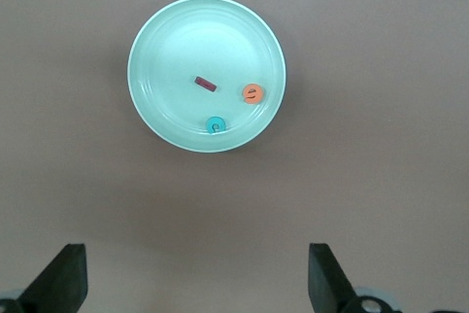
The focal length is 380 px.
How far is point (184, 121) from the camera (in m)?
0.50
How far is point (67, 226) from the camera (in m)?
0.56
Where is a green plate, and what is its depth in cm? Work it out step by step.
Position in the image: (210, 39)
Edge pixels: (128, 74), (284, 74)
Apparent size = 284 - 128 = 156 px
Actual size ≈ 19.5 cm
Distance = focal length * actual size / apparent size = 380 * 19.5 / 156 = 47.5 cm
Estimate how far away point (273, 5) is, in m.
0.47
